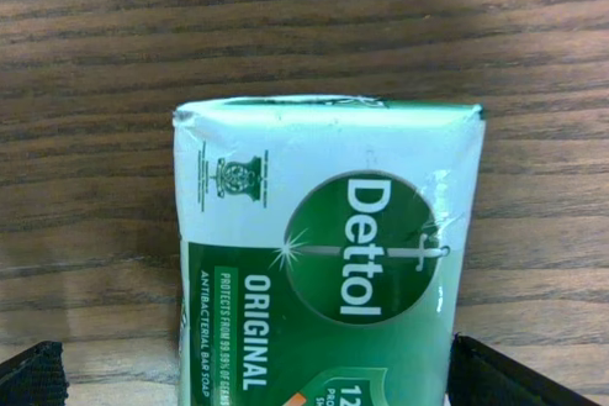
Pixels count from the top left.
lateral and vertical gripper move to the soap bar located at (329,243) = Right by 0.6 in, then up by 1.5 in.
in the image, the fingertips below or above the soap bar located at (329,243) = Below.
